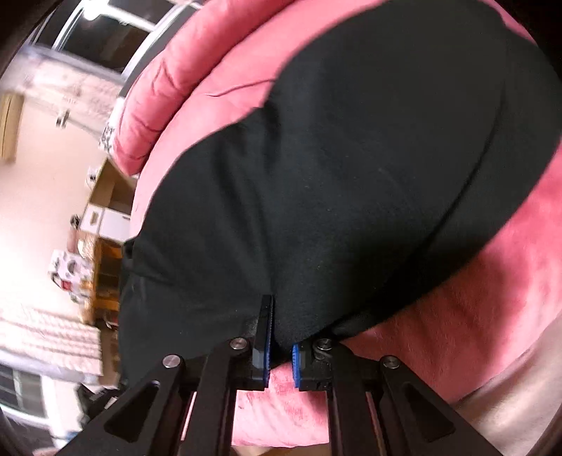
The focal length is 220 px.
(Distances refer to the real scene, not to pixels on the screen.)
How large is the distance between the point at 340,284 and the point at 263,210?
69 millimetres

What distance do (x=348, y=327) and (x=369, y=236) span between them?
45 mm

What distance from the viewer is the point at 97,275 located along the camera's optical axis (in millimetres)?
1021

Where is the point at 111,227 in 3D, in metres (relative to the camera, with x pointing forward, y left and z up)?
(1.287, 1.293, 0.130)

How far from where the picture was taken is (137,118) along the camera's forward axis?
1.679ft

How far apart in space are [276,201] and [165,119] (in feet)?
2.34

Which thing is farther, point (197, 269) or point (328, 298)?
point (197, 269)

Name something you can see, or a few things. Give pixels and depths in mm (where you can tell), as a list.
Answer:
- pants (334,168): 106 mm
- pink blanket (492,309)

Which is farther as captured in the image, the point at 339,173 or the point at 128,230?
the point at 128,230

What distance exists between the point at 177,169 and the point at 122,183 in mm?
2394

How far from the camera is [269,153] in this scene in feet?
0.46

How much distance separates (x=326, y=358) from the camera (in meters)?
0.07

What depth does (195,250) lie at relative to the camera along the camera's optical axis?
173 millimetres

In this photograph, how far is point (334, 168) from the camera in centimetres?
10.6

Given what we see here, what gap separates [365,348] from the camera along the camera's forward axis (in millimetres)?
96

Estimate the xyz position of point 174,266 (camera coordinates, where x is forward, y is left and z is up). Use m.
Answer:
(0.192, 0.102, -0.021)

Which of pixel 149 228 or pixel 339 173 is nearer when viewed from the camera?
pixel 339 173

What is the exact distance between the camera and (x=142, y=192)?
476 millimetres
